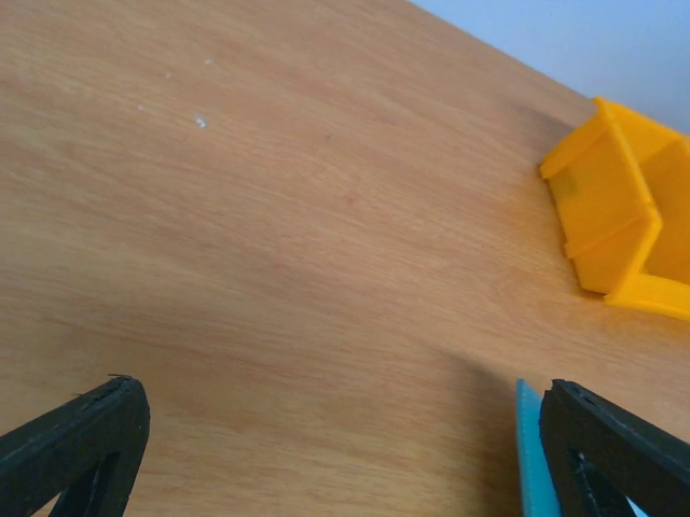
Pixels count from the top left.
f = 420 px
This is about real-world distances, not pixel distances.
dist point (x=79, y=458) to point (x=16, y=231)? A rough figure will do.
The estimated distance from point (x=16, y=231) to point (x=79, y=458) is 17 centimeters.

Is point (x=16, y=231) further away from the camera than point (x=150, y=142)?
no

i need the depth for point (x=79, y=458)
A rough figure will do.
The camera is separated from point (x=79, y=458) by 7 centimeters.

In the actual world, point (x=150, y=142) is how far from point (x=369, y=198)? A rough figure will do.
The distance separating point (x=150, y=142) and point (x=369, y=198) is roughly 14 centimeters.

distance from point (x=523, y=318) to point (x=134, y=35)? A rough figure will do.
The estimated distance from point (x=134, y=35) to point (x=523, y=318) is 34 centimeters.

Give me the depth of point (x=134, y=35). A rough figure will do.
The camera sees point (x=134, y=35) at a depth of 28 centimeters.

